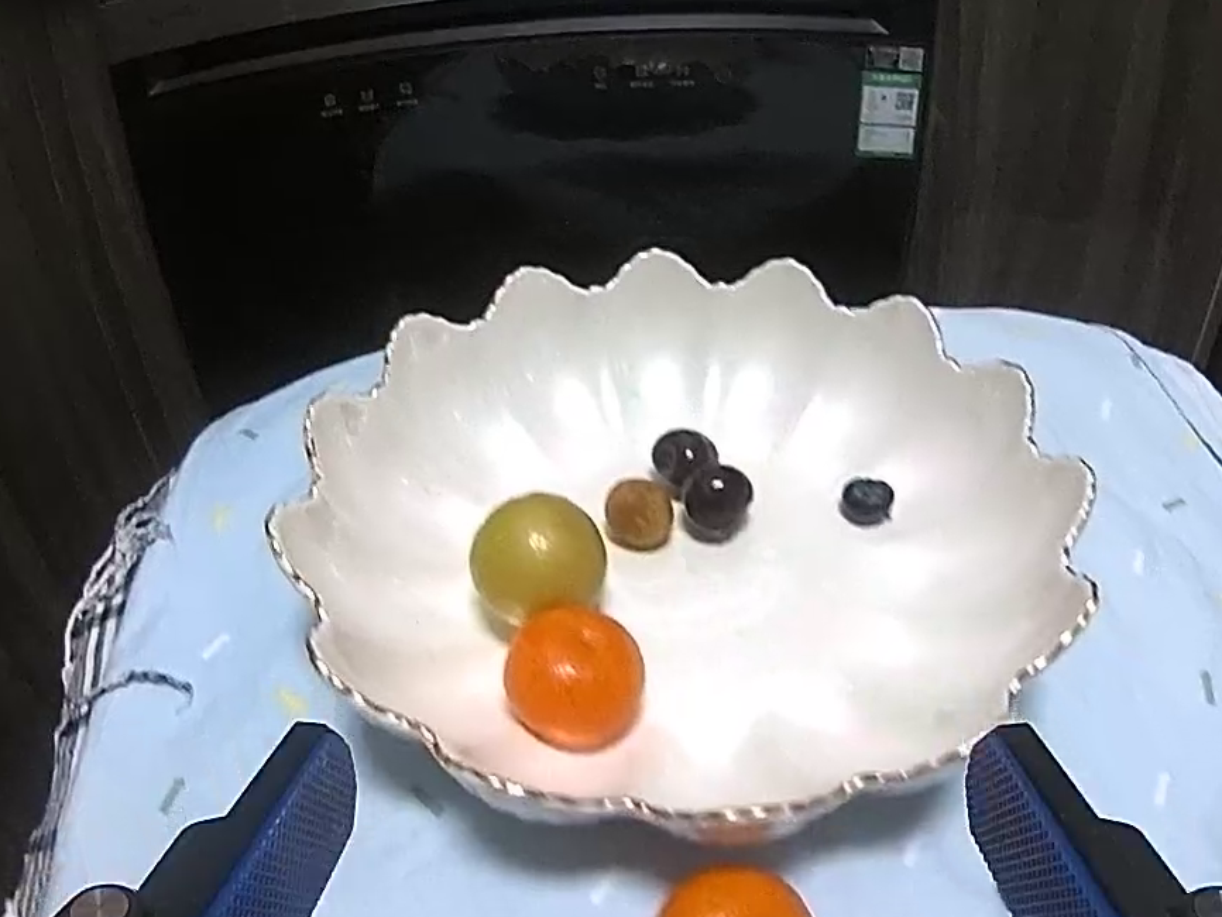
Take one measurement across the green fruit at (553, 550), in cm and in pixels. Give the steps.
Real size: about 4.6 cm
Endpoints: (470, 572), (602, 538)
Size in pixels = sqrt((602 - 470)^2 + (572 - 538)^2) = 136 px
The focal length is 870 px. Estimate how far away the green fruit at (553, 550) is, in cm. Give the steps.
Depth = focal length * real size / size in pixels = 870 * 4.6 / 136 = 29.4 cm
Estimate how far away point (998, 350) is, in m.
0.45
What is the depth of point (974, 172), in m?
0.58
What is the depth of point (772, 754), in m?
0.27
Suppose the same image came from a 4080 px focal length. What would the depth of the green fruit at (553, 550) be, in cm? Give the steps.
Depth = focal length * real size / size in pixels = 4080 * 4.6 / 136 = 138.0 cm
